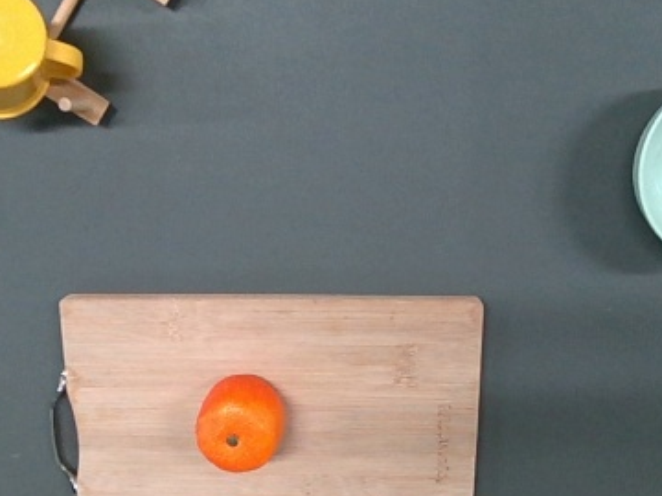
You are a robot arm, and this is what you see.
How far is the surface at <35, 395> located from the orange at <239, 419> (meters)? Answer in a sentence.
distance from the surface at <35, 395> to the orange at <239, 419> is roughly 0.195 m
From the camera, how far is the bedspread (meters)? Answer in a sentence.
I can't see the bedspread here.
